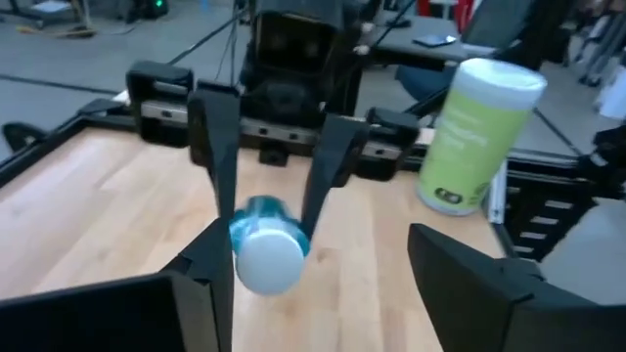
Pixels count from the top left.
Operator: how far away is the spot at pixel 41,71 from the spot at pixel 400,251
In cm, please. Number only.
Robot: 358.7
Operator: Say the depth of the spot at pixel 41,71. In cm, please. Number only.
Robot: 275.8
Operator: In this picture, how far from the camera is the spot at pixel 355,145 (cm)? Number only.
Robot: 19.8
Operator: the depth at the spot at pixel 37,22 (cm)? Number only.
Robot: 362.6
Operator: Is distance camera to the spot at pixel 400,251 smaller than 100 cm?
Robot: yes
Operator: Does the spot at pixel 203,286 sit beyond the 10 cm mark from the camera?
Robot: no
